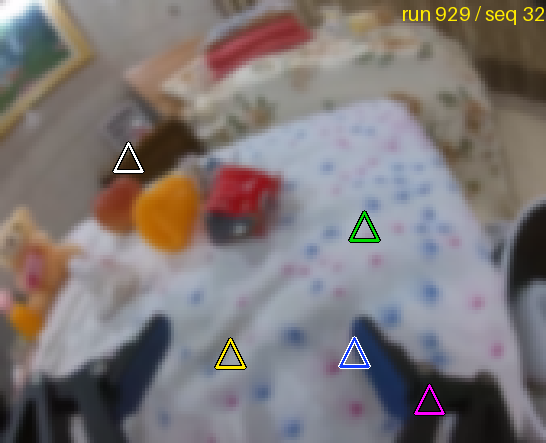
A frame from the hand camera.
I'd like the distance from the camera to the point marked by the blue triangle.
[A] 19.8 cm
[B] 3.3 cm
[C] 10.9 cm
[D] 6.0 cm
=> C
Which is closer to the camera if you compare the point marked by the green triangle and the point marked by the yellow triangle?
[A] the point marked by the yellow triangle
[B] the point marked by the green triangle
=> A
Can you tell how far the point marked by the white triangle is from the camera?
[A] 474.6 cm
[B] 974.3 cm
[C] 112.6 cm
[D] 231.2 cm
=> C
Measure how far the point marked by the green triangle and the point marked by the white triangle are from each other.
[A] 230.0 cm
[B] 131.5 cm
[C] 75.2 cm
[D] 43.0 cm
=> B
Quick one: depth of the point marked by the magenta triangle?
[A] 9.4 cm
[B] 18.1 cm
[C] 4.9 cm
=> C
